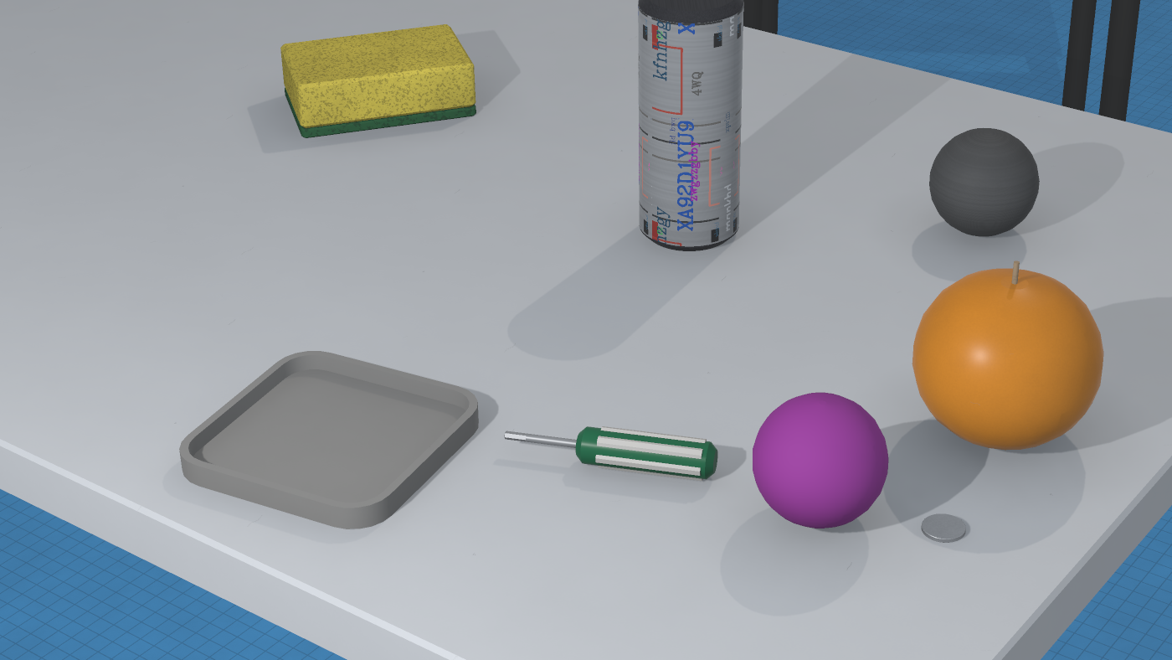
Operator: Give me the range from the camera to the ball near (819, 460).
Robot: 0.852 m
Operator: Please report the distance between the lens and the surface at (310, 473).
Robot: 0.924 m
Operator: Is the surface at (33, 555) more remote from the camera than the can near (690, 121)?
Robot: yes
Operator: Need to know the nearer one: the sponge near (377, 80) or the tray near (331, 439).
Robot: the tray
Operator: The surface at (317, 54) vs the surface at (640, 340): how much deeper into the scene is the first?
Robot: 0.230 m
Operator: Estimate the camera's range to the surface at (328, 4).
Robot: 1.417 m
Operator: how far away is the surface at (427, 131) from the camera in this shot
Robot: 1.238 m
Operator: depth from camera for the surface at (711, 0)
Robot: 1.048 m
